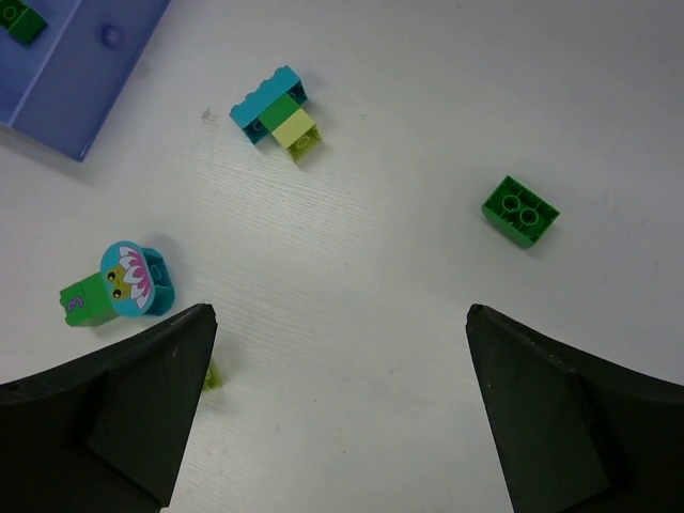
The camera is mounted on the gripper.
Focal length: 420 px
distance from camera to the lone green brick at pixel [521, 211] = 12.4in
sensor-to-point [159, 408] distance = 4.2in
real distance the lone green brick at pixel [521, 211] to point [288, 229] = 7.2in
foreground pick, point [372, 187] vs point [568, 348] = Point [568, 348]
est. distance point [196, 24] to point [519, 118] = 12.1in
